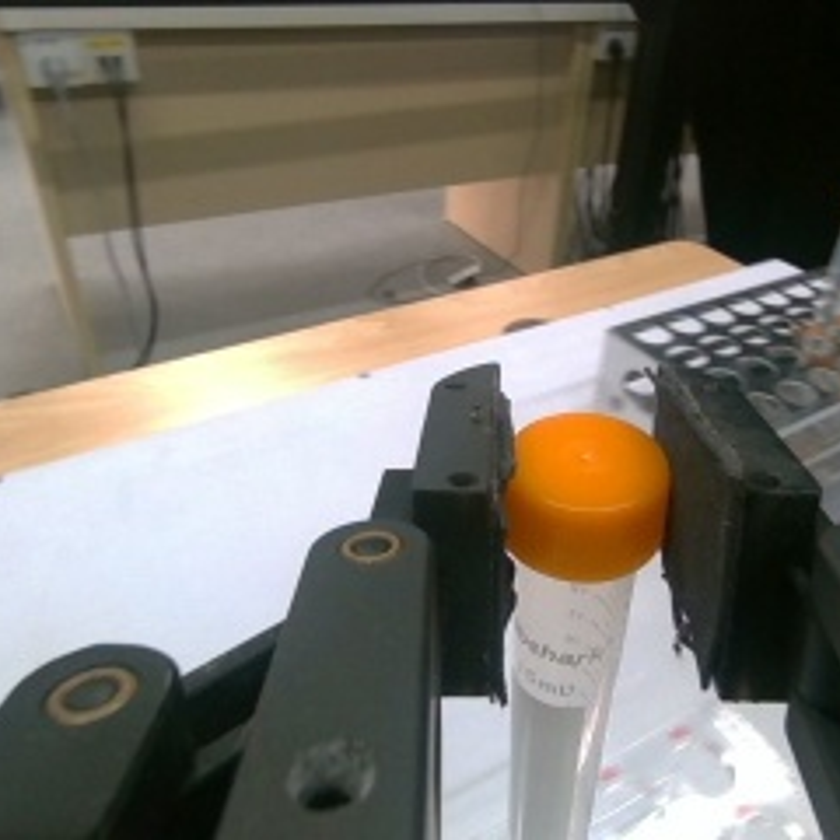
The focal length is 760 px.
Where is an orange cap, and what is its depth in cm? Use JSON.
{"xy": [589, 481], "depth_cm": 9.4}
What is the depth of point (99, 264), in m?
1.888
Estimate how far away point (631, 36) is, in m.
1.786
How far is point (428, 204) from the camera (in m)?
2.628
